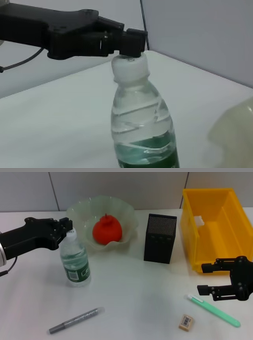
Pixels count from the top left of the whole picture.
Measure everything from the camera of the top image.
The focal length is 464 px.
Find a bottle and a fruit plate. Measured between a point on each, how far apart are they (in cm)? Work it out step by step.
Bottle: at (149, 160), depth ≈ 43.3 cm
Fruit plate: at (245, 137), depth ≈ 53.7 cm
Gap across the image ≈ 12.3 cm
Depth gap = 53.7 − 43.3 = 10.4 cm
Distance = √(gap across the image² + depth gap²) = √(12.3² + 10.4²) = 16.1 cm
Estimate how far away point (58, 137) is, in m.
0.696
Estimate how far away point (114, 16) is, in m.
0.933
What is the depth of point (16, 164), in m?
0.647
